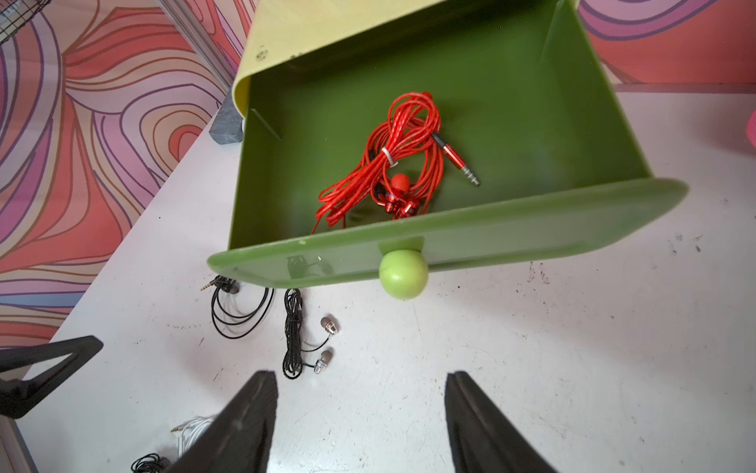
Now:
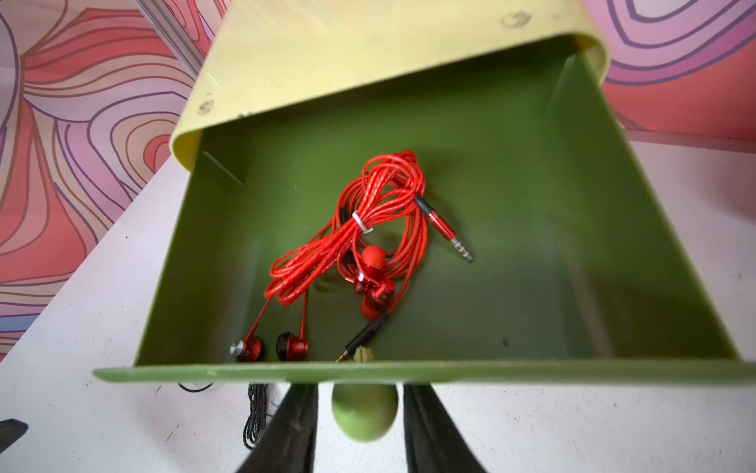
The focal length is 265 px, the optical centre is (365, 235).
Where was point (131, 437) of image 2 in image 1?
[181, 381]
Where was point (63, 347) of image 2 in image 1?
[111, 315]
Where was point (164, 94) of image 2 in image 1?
[184, 86]
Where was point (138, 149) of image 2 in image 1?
[164, 138]
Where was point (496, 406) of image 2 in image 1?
[506, 328]
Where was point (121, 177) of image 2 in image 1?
[150, 166]
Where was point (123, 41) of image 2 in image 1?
[147, 37]
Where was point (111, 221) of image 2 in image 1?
[143, 207]
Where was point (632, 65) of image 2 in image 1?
[625, 19]
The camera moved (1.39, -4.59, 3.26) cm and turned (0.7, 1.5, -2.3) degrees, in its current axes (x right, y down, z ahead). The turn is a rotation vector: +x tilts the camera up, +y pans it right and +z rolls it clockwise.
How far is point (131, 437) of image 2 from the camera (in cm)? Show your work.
In image 1: (181, 381)
Lens distortion: small, but non-square pixels can throw off triangulation
Depth ~ 31.0 cm
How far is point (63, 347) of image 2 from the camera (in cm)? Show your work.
In image 1: (111, 315)
Lens distortion: small
Without the rotation = (111, 315) rotated by (-0.7, -1.5, 2.3) degrees = (93, 310)
Parallax in y = 310 - 347 = -37 px
Pixels from centre = 310 - 235 = 75 px
Depth = (focal length * move down - pixels from centre * move ahead) / parallax = (265 * (-4.59) - 75 * 3.26) / (-37) = (-1216.35 - 244.5) / (-37) = -1460.85 / (-37) = 39.5 cm
